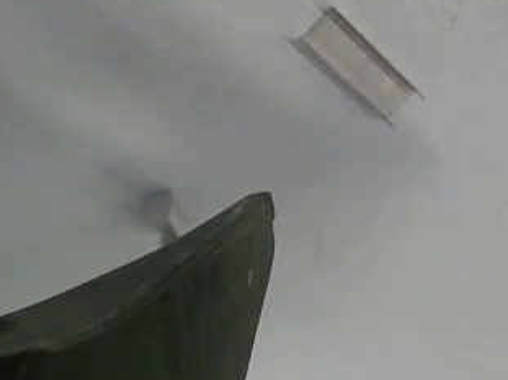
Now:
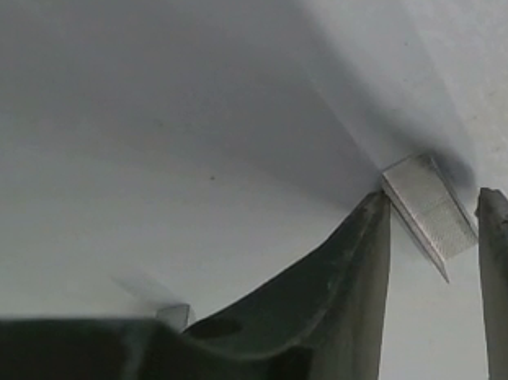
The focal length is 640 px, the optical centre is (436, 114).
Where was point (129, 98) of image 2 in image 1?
out of view
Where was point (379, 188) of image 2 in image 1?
[307, 49]
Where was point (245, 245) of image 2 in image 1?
[209, 119]
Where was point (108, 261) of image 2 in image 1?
[91, 150]
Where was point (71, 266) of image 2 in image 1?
[58, 158]
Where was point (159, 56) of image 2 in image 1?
out of view
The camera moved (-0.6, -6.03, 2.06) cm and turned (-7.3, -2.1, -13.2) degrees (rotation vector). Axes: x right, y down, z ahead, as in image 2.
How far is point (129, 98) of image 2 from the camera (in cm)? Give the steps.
Match in image 1: out of view, so can't triangulate
Depth ≈ 11.5 cm
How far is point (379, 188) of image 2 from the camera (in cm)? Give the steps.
Match in image 1: (307, 49)
Lens distortion: small
Without the rotation = (307, 49) rotated by (7.3, 2.1, 13.2) degrees = (356, -59)
Parallax in y = -59 − 188 = -247 px
Pixels from centre = -59 − 114 = -173 px
Depth = (focal length × move down − pixels from centre × move ahead) ÷ parallax = (640 × (-6.03) − (-173) × 2.06) ÷ (-247) = (-3859.2 − (-356.38)) ÷ (-247) = -3502.82 ÷ (-247) = 14.2 cm
